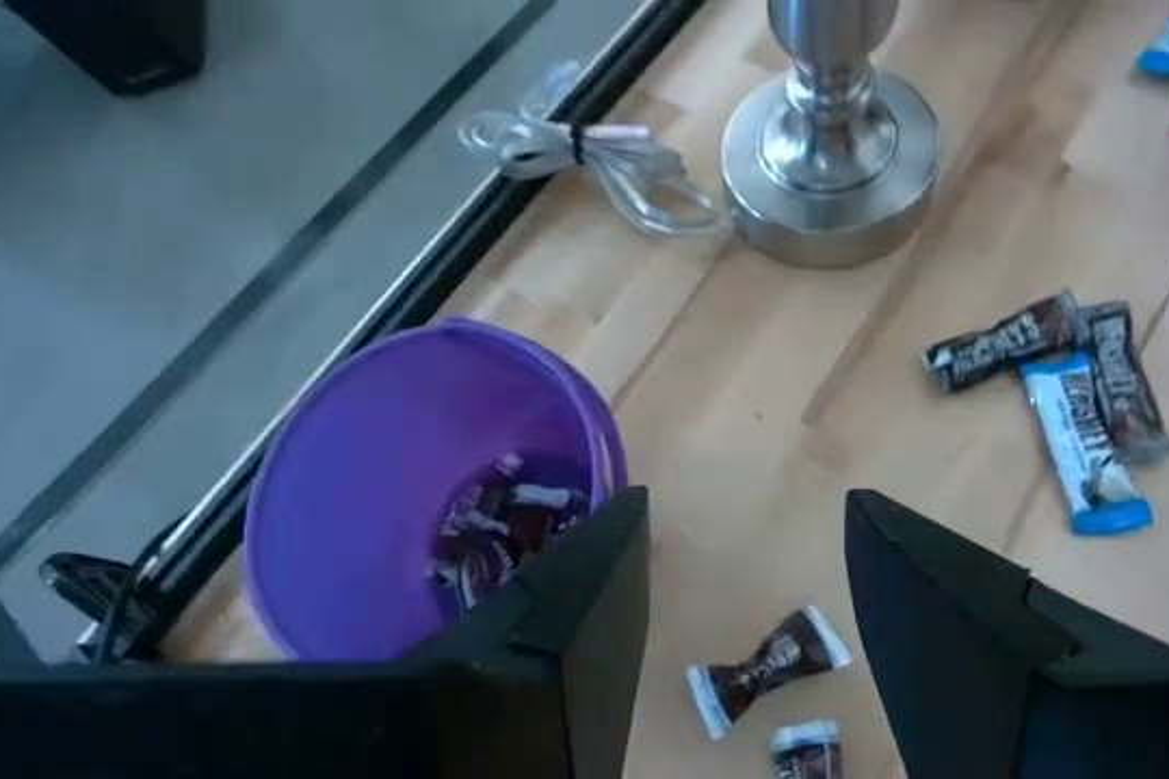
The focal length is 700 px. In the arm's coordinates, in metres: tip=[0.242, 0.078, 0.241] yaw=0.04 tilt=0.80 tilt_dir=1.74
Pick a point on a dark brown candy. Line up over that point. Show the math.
Dark brown candy: pixel (765, 665)
Going straight down, the gripper lands at: (777, 654)
Error right in the image ~ -0.006 m
Error up in the image ~ -0.005 m
Image right, in the arm's axes = (cos(yaw), sin(yaw)) = (cos(0.04), sin(0.04)) = (0.999, 0.040)
Image up, in the arm's axes = (-sin(yaw), cos(yaw)) = (-0.040, 0.999)
Move = error right * image right + error up * image up = -0.006 * (0.999, 0.040) + (-0.005) * (-0.040, 0.999) = (-0.006, -0.005) m
Target = tip + move = (0.242, 0.078) + (-0.006, -0.005) = (0.236, 0.073) m
Distance to move = sqrt((-0.006)**2 + (-0.005)**2) = 0.008 m
Lined up to begin with (within 0.02 m)? 0.008 < 0.02, so yes
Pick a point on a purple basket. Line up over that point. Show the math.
Purple basket: pixel (345, 509)
Going straight down, the gripper lands at: (777, 654)
Error right in the image ~ -0.194 m
Error up in the image ~ 0.060 m
Image right, in the arm's axes = (cos(yaw), sin(yaw)) = (cos(0.04), sin(0.04)) = (0.999, 0.040)
Image up, in the arm's axes = (-sin(yaw), cos(yaw)) = (-0.040, 0.999)
Move = error right * image right + error up * image up = -0.194 * (0.999, 0.040) + 0.060 * (-0.040, 0.999) = (-0.196, 0.052) m
Target = tip + move = (0.242, 0.078) + (-0.196, 0.052) = (0.046, 0.130) m
Distance to move = sqrt((-0.196)**2 + 0.052**2) = 0.203 m
Lined up to begin with (within 0.02 m)? 0.203 >= 0.02, so no
